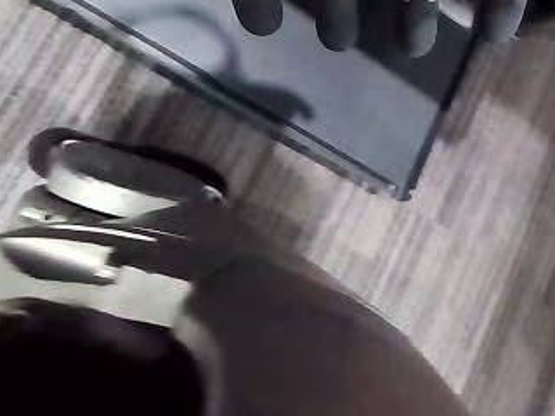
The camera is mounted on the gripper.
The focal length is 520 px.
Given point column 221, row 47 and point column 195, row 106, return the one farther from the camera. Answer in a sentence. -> In this photo, of point column 221, row 47 and point column 195, row 106, the more distant one is point column 195, row 106.
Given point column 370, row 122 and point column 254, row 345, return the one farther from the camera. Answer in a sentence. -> In this photo, of point column 370, row 122 and point column 254, row 345, the more distant one is point column 370, row 122.
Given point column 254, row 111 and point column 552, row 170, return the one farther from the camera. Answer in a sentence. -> In this photo, of point column 254, row 111 and point column 552, row 170, the more distant one is point column 552, row 170.
